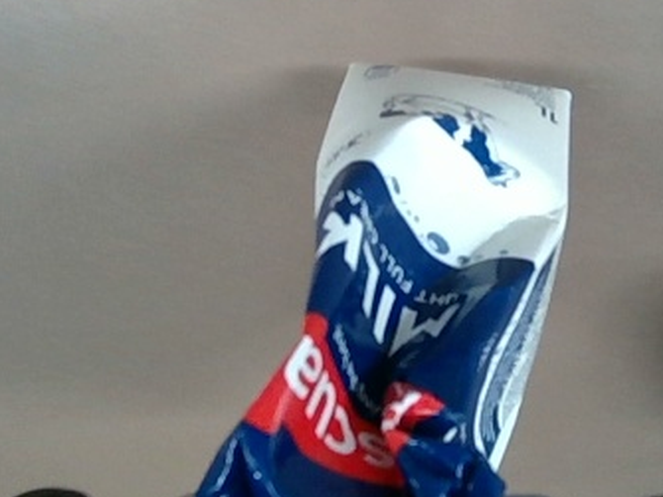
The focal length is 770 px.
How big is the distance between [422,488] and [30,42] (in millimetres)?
260

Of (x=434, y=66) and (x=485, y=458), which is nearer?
(x=485, y=458)

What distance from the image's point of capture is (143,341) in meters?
0.35

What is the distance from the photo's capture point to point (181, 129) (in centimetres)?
31.8

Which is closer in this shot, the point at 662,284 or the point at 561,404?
the point at 662,284

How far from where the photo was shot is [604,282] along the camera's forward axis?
1.057 feet

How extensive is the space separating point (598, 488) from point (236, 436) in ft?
0.93

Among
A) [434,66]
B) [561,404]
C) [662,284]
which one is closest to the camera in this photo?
[434,66]

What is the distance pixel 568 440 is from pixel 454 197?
0.23 m

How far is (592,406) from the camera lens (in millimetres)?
342

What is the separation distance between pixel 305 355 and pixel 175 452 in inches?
9.99

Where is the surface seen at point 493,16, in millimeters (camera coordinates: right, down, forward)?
(63, -91, 291)

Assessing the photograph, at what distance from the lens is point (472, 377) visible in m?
0.13

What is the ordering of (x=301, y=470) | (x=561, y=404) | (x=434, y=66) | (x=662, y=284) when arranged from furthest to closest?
(x=561, y=404), (x=662, y=284), (x=434, y=66), (x=301, y=470)

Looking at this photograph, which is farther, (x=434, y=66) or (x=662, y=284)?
(x=662, y=284)

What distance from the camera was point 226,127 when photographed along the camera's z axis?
0.32m

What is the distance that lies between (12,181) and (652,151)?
0.865 ft

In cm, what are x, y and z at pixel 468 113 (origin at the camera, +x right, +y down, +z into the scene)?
(3.5, -3.5, 19.4)

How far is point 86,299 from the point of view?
346mm

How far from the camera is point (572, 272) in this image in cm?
32.2

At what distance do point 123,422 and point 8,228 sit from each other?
0.10m

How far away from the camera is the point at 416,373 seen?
134 mm

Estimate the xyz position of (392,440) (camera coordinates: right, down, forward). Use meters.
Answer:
(0.010, 0.031, 0.125)
